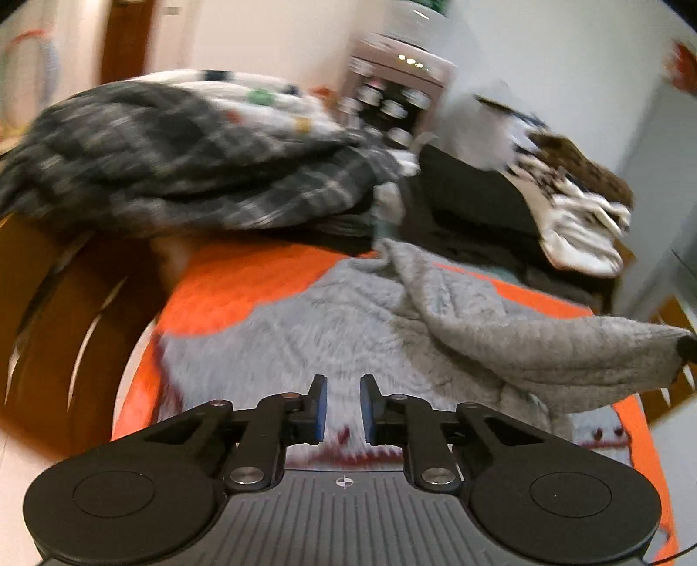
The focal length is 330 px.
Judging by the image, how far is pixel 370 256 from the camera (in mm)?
463

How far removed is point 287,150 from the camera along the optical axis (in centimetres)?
31.6

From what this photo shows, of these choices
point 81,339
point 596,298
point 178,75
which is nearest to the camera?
point 178,75

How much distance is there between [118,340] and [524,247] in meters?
0.712

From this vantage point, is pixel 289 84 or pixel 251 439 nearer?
pixel 251 439

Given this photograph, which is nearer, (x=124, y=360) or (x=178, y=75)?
(x=178, y=75)

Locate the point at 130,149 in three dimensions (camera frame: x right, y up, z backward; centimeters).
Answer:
(-20.7, 15.0, -23.9)

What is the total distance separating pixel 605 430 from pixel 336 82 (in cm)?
112.3

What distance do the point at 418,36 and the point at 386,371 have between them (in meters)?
0.936

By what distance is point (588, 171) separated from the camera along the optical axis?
0.453m

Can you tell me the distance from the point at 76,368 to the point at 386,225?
54.6cm

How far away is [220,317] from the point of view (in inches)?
12.84

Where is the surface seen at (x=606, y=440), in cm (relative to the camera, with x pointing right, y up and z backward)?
(36.6, -19.1, -31.9)

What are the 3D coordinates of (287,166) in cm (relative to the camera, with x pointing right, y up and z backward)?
(-6.5, 15.6, -34.3)

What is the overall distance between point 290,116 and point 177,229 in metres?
0.197

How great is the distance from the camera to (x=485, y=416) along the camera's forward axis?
8.2 cm

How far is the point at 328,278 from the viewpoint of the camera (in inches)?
14.84

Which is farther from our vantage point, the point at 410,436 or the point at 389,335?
the point at 389,335

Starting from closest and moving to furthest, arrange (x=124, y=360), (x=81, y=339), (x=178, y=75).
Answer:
(x=178, y=75), (x=81, y=339), (x=124, y=360)

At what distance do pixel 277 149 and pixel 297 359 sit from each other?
21.1cm

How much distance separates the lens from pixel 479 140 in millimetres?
776

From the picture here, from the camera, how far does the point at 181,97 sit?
0.855 feet

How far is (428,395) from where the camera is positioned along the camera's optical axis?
0.314m
